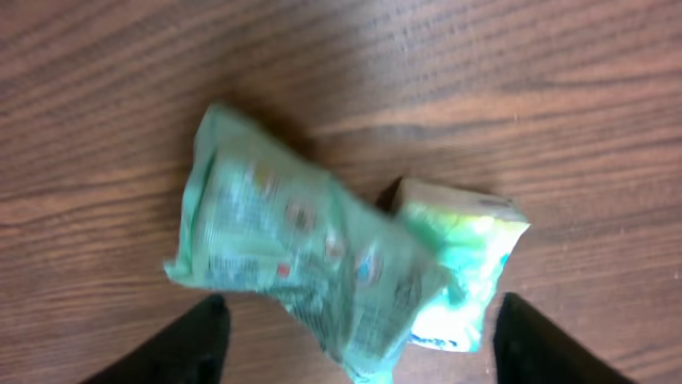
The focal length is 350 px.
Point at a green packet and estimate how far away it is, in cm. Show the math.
Position in the image: (285, 240)
Edge pixels: (187, 185), (413, 321)
Size in pixels = √((413 - 187)² + (321 - 185)²) = 264 px
Physical size ≈ 9.5 cm
Depth = focal length × physical size / size in pixels = 350 × 9.5 / 264 = 12.6 cm
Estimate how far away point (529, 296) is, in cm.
18.5
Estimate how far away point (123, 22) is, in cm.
13.5
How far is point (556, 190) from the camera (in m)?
0.16
